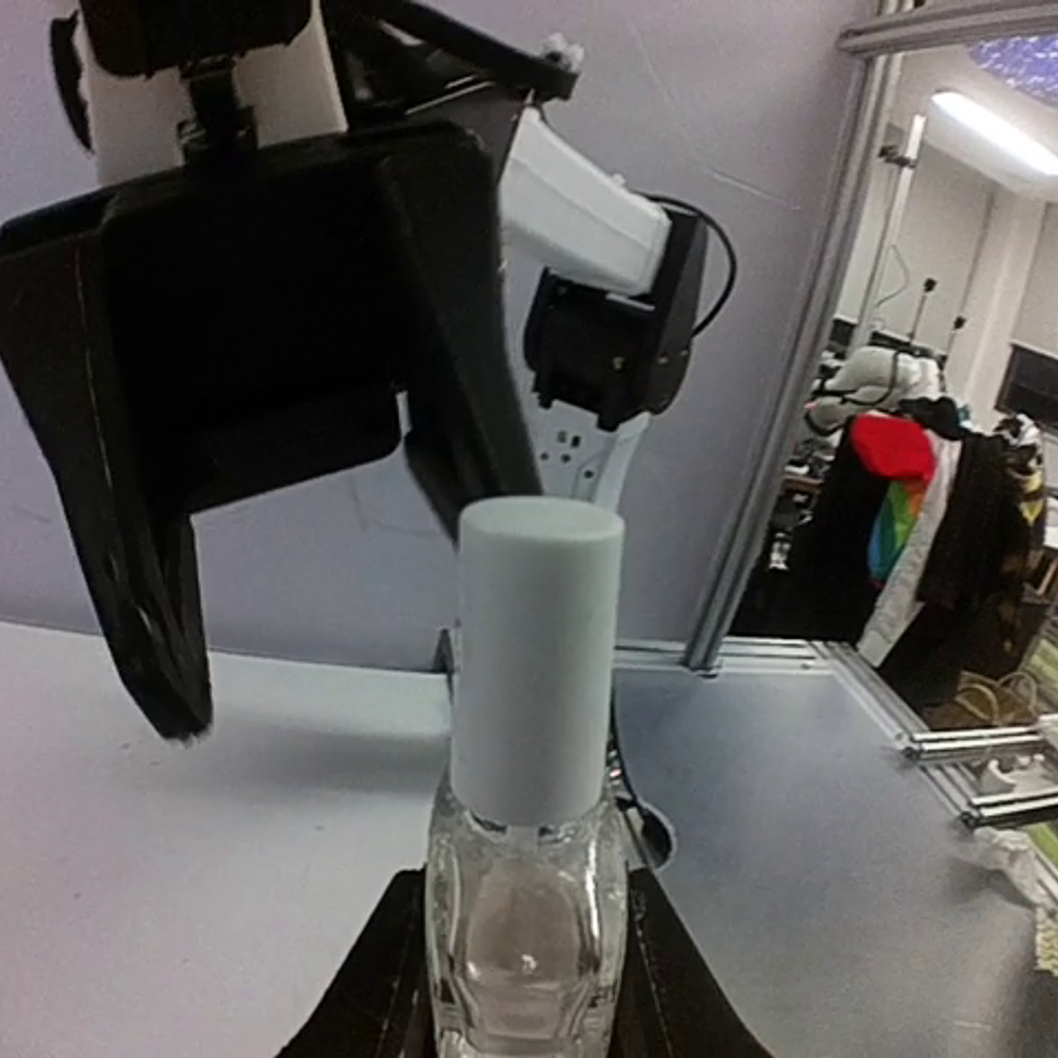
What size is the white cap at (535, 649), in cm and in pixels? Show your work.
Actual size ≈ 3.2 cm
Endpoints: (529, 826), (542, 498)
Apparent size = √((542 - 529)² + (826 - 498)²) = 328 px
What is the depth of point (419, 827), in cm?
56.2
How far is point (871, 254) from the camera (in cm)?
284.1
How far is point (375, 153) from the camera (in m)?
0.12
